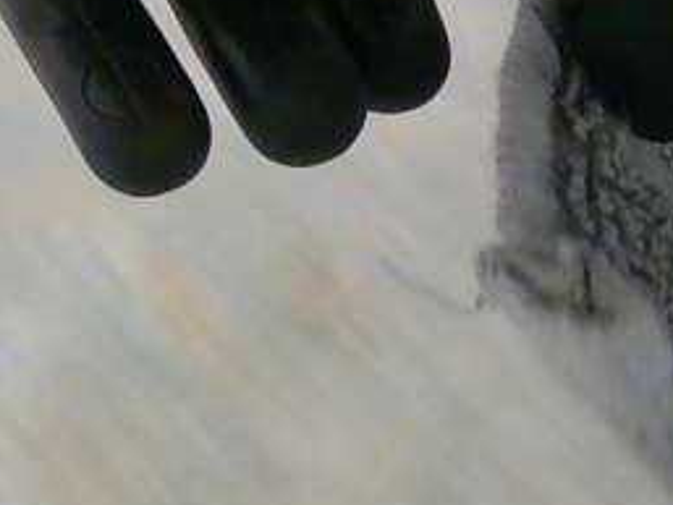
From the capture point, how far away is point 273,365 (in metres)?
0.50

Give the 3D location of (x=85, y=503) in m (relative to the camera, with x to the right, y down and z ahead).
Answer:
(-0.117, 0.117, 0.501)

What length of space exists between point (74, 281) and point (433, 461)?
198mm

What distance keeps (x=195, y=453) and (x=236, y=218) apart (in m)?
0.12

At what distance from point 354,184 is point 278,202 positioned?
0.129 ft

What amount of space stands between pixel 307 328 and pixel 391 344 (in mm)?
41

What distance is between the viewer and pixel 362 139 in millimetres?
522

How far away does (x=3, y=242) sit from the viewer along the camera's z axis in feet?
1.75

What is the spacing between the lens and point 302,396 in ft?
1.63

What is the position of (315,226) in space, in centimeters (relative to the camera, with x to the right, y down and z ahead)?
(-1.0, -1.4, 51.6)

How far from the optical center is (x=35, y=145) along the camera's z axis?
545mm

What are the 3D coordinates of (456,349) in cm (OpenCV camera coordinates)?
(5.8, 4.6, 49.3)

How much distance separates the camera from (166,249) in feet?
1.72

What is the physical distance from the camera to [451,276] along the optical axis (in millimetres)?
501

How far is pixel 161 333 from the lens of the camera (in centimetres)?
51.4

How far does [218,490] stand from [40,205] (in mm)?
171

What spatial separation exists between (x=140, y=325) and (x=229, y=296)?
46 mm

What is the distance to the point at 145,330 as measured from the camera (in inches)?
20.28
